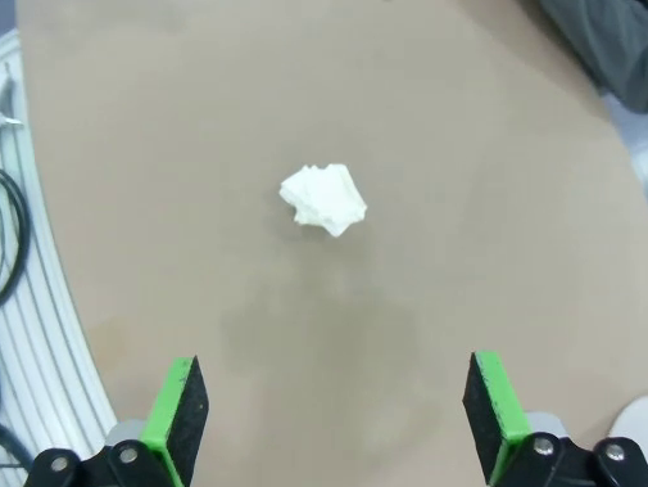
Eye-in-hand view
Let me know the depth of pixel (51, 315). Pixel (51, 315) sits about 21.2in away.
Is the gap between the camera and the paper at (324, 199) smaller than 37in? True or false? true
Which is the more faraway one, pixel (80, 437) or pixel (204, 0)? Pixel (80, 437) is farther.
Measure the straight-line distance from pixel (512, 368) to the paper at (324, 199). Looks like 9.4in.
Kindly provide the distance between pixel (114, 14) and pixel (204, 0). Just about 4.1in.
Pixel (279, 411) — depth? 15.7in, roughly.
